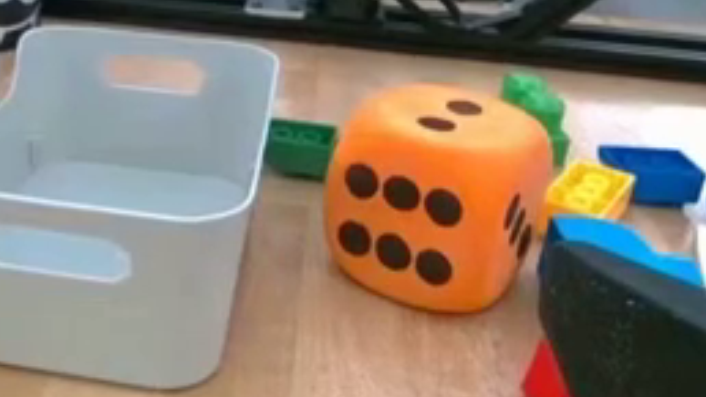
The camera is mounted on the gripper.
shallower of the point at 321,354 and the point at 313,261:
point at 321,354
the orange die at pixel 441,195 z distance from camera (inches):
15.5
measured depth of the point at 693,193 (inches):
21.2
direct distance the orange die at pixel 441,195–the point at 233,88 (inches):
5.4
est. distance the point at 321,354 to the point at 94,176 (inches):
6.9
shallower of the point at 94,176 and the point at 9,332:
point at 9,332
